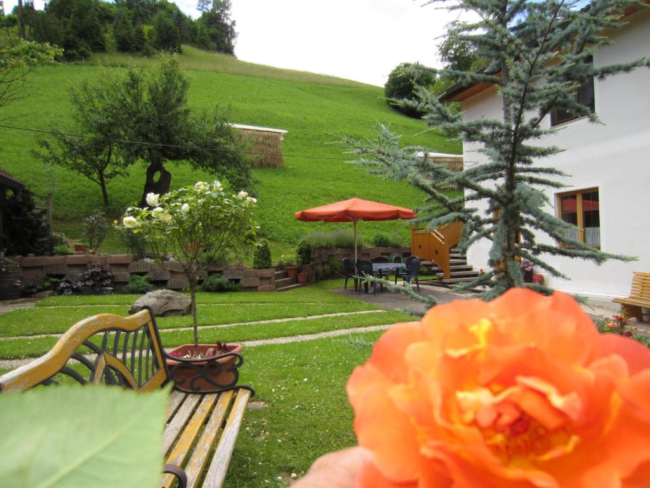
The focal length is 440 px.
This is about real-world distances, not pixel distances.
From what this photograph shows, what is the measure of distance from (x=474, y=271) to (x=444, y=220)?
13387 millimetres

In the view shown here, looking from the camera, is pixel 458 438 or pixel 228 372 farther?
pixel 228 372

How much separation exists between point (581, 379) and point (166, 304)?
1026cm

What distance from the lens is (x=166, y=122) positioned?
1769cm

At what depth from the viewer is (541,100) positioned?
295 centimetres

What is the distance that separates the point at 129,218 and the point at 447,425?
475 cm

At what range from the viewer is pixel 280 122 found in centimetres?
3441

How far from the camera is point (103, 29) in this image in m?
47.6

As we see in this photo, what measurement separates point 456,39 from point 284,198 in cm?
2025

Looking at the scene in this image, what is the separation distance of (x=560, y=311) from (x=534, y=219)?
10.7ft

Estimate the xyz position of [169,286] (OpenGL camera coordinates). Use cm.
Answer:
(-461, -127, -1295)

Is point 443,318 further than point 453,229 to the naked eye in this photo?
No

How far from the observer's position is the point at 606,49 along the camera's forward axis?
33.1 ft

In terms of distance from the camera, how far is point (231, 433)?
297cm

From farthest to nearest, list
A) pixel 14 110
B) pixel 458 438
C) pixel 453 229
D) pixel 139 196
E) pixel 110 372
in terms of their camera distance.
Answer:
pixel 14 110
pixel 139 196
pixel 453 229
pixel 110 372
pixel 458 438

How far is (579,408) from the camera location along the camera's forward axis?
0.29 m

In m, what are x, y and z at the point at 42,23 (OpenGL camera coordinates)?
(-26.02, 20.24, -40.28)

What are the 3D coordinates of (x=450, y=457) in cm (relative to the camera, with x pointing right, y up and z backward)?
(8, -14, -28)

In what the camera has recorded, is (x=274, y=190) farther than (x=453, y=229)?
Yes

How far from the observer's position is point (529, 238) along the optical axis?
3191 millimetres

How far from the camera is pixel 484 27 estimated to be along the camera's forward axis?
3.19 meters

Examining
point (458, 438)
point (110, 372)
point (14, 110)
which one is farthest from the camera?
point (14, 110)

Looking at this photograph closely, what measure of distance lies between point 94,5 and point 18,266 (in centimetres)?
4903
